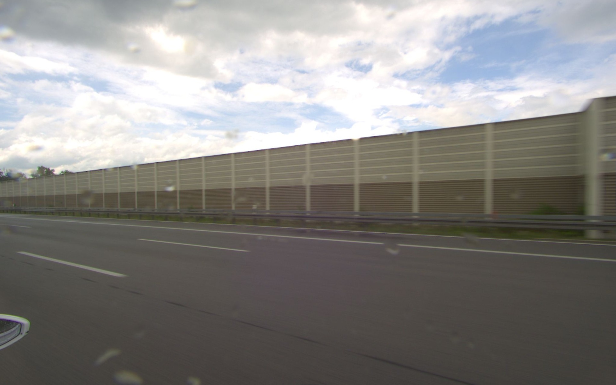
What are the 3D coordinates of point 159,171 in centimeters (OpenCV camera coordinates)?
(-1638, -284, 3469)

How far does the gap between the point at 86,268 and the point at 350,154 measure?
57.8 ft

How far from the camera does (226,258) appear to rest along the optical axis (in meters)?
8.53

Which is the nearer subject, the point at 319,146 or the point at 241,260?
the point at 241,260

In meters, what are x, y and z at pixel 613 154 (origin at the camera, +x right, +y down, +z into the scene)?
(12.58, -1.73, 12.96)

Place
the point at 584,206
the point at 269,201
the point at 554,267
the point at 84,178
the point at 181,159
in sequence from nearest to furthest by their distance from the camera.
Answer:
the point at 554,267 → the point at 584,206 → the point at 269,201 → the point at 181,159 → the point at 84,178

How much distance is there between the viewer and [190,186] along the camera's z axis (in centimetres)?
3185

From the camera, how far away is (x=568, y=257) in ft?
28.4

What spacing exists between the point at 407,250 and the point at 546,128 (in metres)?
12.2

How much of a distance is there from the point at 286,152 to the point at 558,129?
1708 cm

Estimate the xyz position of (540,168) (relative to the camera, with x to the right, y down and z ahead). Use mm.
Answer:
(12123, -1490, 16462)

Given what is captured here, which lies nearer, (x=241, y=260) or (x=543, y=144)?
(x=241, y=260)

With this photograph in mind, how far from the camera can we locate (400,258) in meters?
8.52

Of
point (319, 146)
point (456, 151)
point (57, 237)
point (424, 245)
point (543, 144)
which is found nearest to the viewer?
point (424, 245)

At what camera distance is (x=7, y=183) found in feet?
212

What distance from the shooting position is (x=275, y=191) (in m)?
25.7

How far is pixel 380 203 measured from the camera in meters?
20.9

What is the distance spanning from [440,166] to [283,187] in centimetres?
1180

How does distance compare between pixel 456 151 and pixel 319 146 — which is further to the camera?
pixel 319 146

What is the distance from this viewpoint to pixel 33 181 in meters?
55.8

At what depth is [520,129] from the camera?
16.9 meters

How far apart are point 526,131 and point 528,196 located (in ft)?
10.9

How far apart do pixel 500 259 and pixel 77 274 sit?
10.1 metres
